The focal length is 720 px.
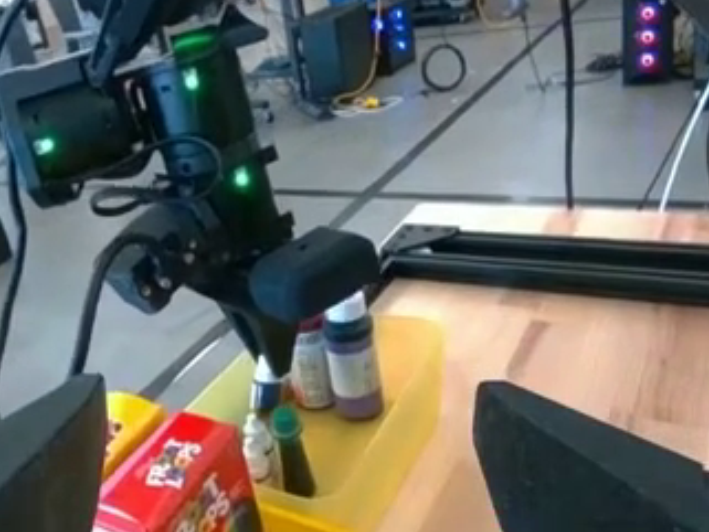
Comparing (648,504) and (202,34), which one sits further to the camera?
(202,34)

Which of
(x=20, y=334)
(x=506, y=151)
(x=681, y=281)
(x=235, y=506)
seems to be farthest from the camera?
(x=506, y=151)

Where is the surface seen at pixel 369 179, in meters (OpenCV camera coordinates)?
(0.056, -0.402, 3.427)

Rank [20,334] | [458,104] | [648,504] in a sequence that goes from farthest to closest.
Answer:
[458,104] > [20,334] > [648,504]

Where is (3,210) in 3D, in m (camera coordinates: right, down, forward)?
(-1.905, -0.305, 3.636)

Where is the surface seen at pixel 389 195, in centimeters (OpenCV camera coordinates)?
(13.9, -30.8, 322.1)

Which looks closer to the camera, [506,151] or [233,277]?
[233,277]

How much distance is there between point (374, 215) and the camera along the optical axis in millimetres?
3065

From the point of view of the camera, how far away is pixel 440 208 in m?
0.845

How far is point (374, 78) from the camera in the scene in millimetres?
5090

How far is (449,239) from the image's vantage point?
729 mm

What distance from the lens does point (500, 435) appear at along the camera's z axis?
10.3 cm

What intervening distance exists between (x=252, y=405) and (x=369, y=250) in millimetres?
146

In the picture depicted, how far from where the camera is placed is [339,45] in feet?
14.712

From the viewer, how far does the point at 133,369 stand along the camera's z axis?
221.7cm

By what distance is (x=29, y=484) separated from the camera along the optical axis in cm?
7.0

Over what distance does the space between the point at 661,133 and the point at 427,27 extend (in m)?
2.865

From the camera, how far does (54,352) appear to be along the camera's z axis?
2.349m

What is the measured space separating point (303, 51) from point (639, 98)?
1.906 metres

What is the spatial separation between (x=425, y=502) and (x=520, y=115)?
3735 millimetres

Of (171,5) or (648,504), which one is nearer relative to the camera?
(648,504)

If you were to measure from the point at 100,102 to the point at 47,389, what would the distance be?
2.048 m

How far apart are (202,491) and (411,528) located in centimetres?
16.3
